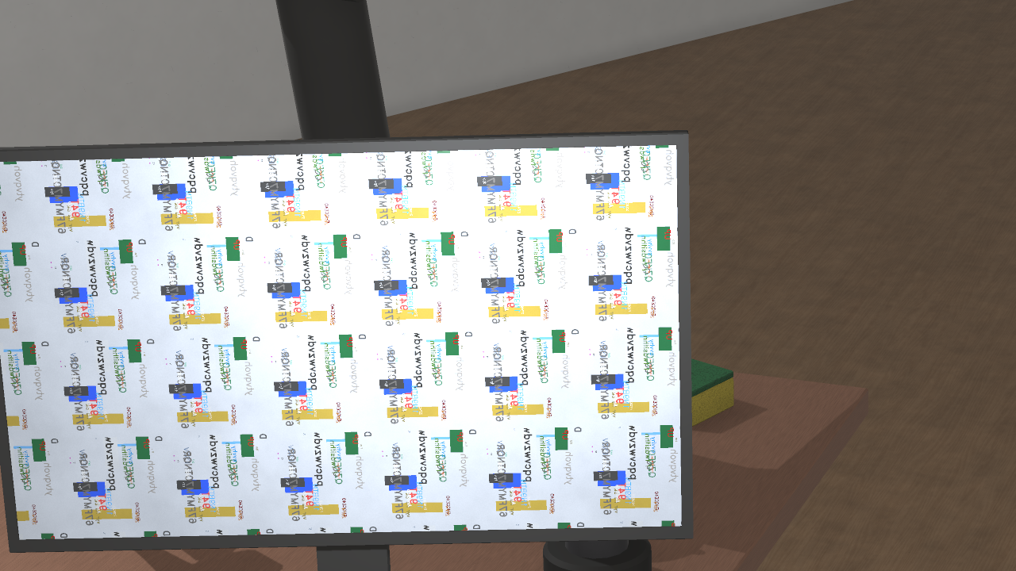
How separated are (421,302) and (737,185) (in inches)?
143.15

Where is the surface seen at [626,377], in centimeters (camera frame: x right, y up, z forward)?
(9.0, -7.0, 216.6)

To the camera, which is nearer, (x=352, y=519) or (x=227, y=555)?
(x=352, y=519)

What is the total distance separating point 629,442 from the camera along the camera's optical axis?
218.4 centimetres

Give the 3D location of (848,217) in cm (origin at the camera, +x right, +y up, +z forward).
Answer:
(65.8, 13.1, 553.5)

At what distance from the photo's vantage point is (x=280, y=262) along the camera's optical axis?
2139 millimetres

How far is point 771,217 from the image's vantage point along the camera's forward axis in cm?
555.0

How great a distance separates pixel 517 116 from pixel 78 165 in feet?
13.53

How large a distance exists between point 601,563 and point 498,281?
0.38m

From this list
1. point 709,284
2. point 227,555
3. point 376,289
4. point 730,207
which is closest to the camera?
point 376,289

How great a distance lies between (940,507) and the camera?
14.136 ft

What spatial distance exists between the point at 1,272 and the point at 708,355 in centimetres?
285.1

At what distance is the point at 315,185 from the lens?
2.12 metres

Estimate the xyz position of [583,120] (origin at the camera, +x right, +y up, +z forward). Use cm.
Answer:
(16.3, 35.5, 617.4)

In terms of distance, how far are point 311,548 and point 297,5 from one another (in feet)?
1.61

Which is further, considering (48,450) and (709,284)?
(709,284)

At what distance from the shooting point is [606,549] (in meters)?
2.43

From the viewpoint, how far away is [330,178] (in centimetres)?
211.5

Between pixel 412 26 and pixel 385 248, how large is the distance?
413.1 centimetres

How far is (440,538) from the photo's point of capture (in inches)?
87.31

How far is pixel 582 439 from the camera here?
218.5 cm

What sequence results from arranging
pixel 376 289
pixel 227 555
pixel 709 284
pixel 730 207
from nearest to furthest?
pixel 376 289
pixel 227 555
pixel 709 284
pixel 730 207

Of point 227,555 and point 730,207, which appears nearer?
point 227,555
